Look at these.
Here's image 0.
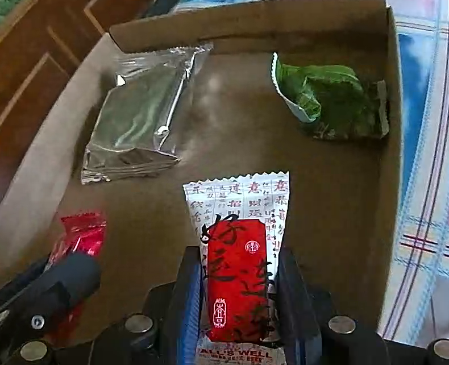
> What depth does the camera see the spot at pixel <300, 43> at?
About 19.8 centimetres.
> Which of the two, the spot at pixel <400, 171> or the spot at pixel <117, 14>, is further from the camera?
The spot at pixel <117, 14>.
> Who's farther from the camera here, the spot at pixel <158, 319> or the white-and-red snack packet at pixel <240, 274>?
The white-and-red snack packet at pixel <240, 274>.
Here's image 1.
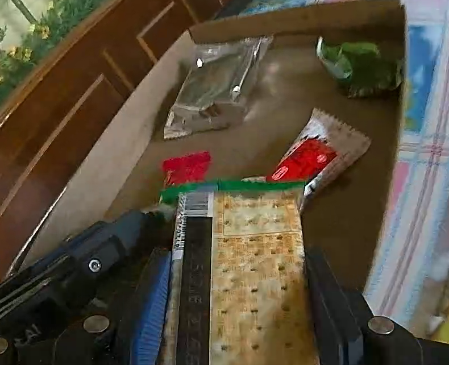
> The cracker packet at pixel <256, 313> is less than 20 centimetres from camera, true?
Yep.
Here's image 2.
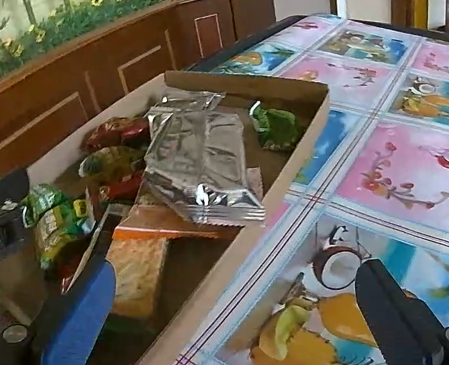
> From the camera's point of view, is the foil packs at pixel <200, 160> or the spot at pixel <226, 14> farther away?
The spot at pixel <226, 14>.
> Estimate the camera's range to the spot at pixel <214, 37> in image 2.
About 146.0 centimetres.
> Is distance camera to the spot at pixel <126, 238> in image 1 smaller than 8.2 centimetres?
Nope.
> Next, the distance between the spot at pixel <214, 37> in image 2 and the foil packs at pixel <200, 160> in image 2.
About 140.5 centimetres.
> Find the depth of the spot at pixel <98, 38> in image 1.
About 96.1 centimetres.
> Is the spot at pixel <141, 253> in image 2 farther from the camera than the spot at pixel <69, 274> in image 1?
Yep.
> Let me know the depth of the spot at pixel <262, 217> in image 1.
About 12.3 centimetres.
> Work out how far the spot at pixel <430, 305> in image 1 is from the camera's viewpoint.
About 12.6 centimetres.
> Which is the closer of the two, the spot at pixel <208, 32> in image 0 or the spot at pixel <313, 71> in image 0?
The spot at pixel <313, 71> in image 0.
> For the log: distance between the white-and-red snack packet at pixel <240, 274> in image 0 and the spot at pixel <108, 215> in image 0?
About 11.5 centimetres.
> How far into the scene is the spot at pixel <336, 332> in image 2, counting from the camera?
About 17.1 centimetres.
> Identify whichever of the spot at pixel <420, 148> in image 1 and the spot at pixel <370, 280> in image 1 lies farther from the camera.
The spot at pixel <420, 148> in image 1.
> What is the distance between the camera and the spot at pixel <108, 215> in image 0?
About 19.7 centimetres.
